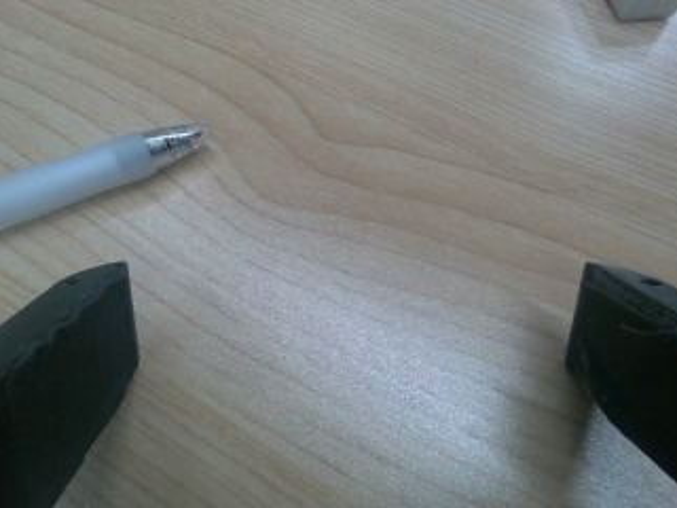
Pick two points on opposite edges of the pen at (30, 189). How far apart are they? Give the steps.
Physical span ≈ 1.2 cm
Edge pixels: (23, 169), (39, 215)
Span in the image = sqrt((39 - 23)^2 + (215 - 169)^2) = 49 px
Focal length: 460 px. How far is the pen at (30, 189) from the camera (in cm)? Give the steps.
Depth = focal length * physical span / span in the image = 460 * 1.2 / 49 = 11.3 cm
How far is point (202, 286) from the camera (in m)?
0.106
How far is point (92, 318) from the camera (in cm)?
7.2
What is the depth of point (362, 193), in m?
0.117
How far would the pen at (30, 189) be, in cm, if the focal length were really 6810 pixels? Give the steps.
Depth = focal length * physical span / span in the image = 6810 * 1.2 / 49 = 166.8 cm
